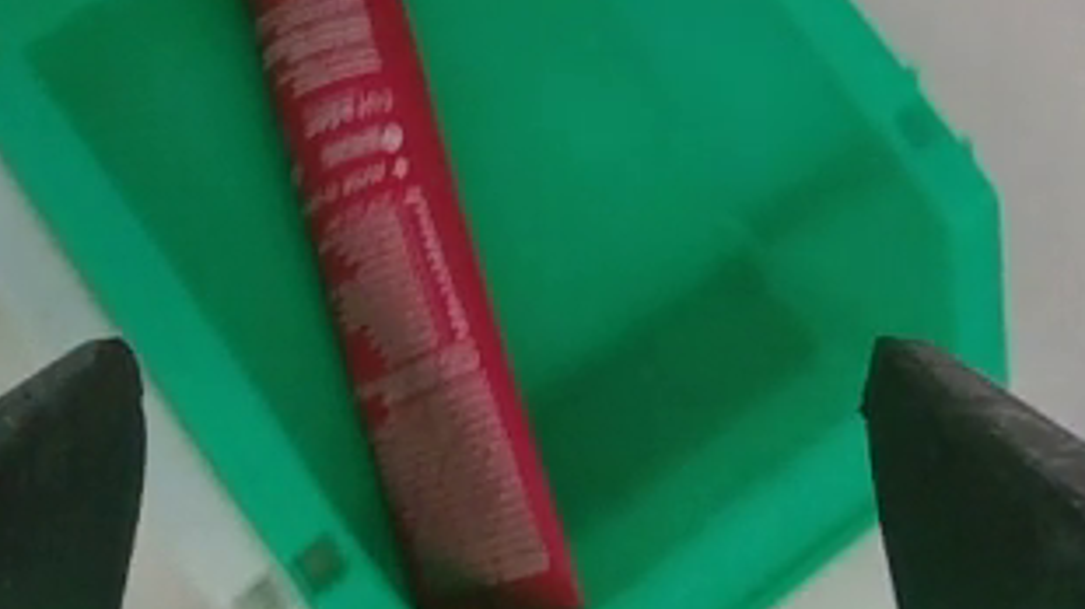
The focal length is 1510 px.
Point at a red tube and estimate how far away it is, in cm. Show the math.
Pixel: (446, 428)
Edge pixels: (321, 261), (465, 217)
Apparent size = √((465 - 321)² + (261 - 217)²) = 151 px
Real size ≈ 2.7 cm
Distance from the camera = focal length × real size / apparent size = 1510 × 2.7 / 151 = 27.0 cm
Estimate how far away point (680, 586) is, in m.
0.249
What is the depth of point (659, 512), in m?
0.285
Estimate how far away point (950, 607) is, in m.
0.121
